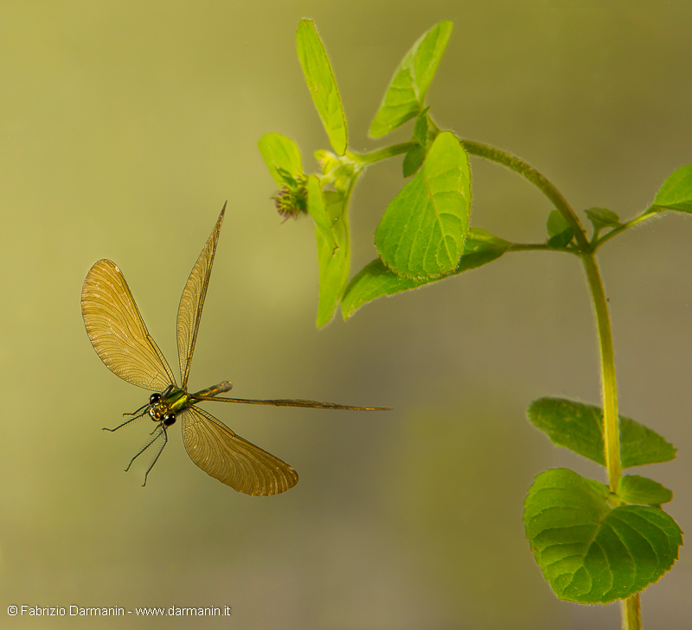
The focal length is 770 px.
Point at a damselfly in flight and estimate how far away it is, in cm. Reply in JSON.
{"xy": [159, 378], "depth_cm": 13.3}
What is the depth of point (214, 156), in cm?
17.2
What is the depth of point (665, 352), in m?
0.174
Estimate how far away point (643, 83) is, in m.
0.170
